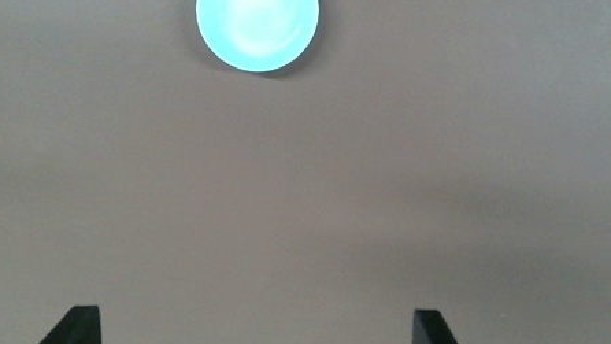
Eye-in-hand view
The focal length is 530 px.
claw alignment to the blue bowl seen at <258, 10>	Left by 25 mm and up by 136 mm
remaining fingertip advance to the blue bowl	404 mm
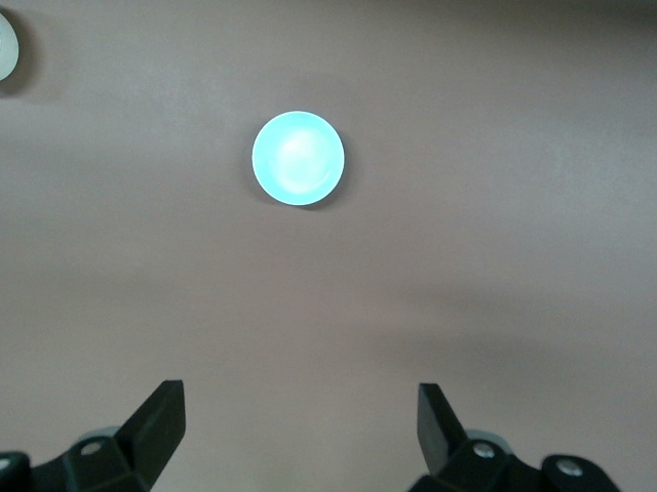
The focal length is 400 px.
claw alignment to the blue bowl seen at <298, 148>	Left by 31 mm and up by 151 mm
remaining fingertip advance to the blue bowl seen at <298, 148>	403 mm
